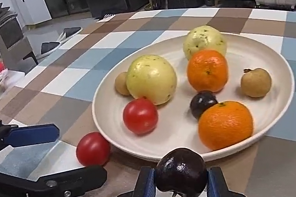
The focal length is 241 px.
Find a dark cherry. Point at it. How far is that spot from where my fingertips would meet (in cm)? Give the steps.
Where the fingertips would meet: pixel (182, 181), depth ≈ 12.9 cm
Dark cherry: pixel (179, 173), depth ≈ 11.9 cm
Ahead = object depth − fingertip depth = 11.9 − 12.9 = -1.0 cm
Right of the fingertips ≈ -0.1 cm
Down from the fingertips ≈ -0.8 cm
Total distance = √(ahead² + right² + down²) = √((-1.0)² + (-0.1)² + (-0.8)²) = 1.3 cm
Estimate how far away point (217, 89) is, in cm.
24.9
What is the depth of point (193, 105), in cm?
22.7
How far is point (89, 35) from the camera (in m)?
0.52
